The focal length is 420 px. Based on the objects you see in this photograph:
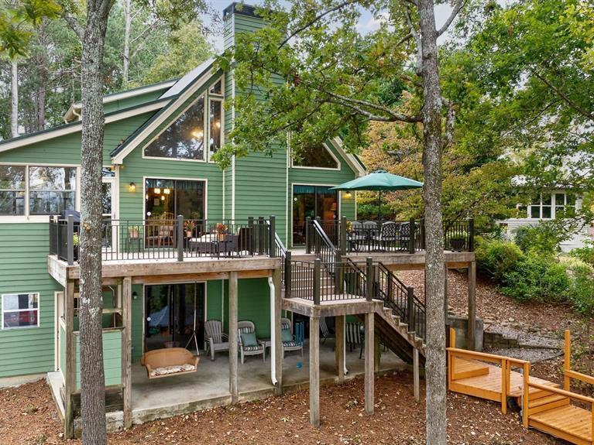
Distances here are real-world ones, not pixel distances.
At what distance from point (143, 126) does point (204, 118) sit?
5.79 ft

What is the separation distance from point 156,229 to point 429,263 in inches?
280

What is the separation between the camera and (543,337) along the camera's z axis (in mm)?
13256

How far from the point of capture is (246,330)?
11587mm

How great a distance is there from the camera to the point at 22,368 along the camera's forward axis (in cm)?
994

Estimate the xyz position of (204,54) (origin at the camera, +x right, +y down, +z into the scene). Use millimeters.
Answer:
(-5540, -10071, 25170)

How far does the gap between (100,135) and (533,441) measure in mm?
9016

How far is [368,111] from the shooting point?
31.8 feet

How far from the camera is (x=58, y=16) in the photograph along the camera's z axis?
5.53 meters

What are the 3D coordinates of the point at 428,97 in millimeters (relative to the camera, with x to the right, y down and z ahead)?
(2122, -2014, 6897)

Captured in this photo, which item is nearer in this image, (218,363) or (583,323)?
(218,363)

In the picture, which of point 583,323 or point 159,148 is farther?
point 583,323

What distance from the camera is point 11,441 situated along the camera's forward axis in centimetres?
738

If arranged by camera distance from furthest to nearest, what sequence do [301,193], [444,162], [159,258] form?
[444,162] > [301,193] > [159,258]

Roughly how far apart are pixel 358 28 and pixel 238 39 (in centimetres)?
289

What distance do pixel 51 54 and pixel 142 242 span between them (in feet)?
81.0

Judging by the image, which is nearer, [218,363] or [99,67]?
[99,67]

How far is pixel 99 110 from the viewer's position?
5693mm

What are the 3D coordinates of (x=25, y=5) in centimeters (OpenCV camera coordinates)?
(-343, -274, 524)

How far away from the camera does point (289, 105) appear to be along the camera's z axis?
29.3ft

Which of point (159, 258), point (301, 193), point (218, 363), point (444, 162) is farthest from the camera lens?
point (444, 162)

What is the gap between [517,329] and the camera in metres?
14.1

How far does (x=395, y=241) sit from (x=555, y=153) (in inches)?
176
